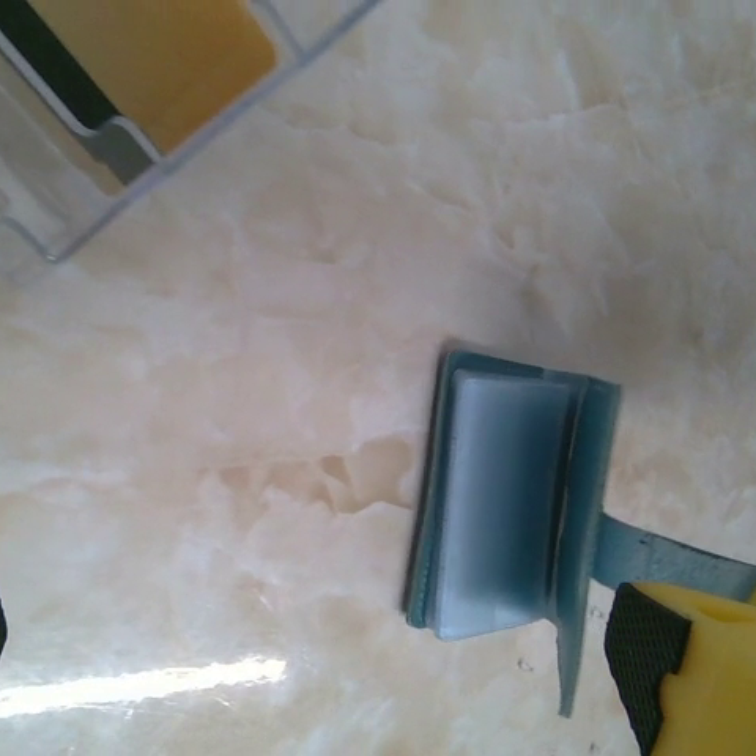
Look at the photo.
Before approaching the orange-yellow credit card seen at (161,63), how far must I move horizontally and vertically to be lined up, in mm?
28 to the left, 75 up
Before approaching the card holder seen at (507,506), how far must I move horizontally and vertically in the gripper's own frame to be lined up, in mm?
78 to the right, 74 down
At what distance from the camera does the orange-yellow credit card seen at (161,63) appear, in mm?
117
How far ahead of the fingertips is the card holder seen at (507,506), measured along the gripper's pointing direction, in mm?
123
